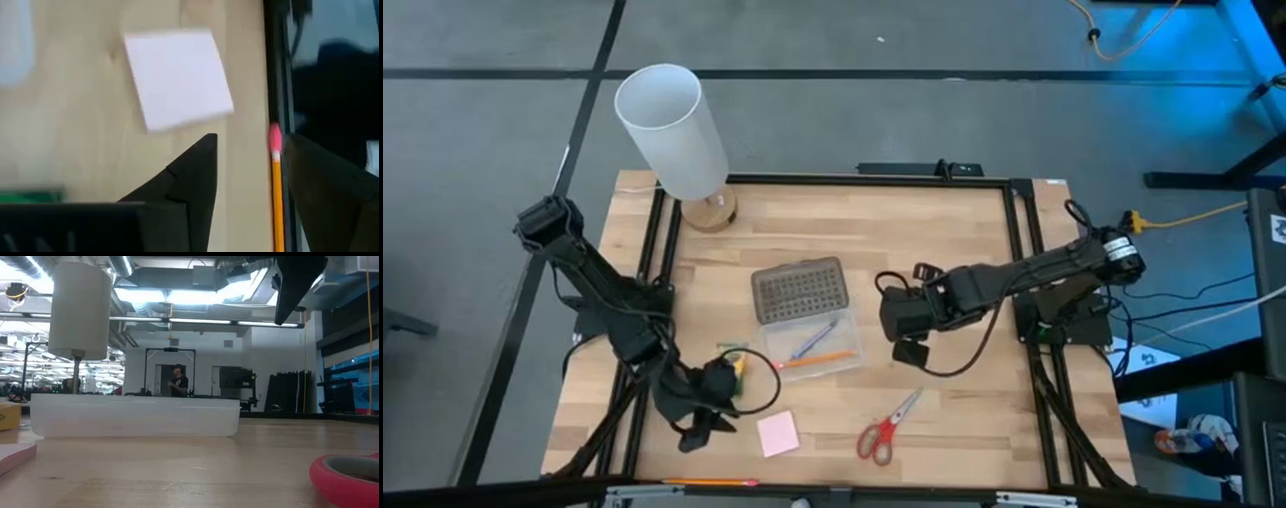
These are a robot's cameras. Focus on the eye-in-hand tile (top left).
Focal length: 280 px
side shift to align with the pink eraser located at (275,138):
1.5 in right.
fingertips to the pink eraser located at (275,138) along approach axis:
5.5 in.
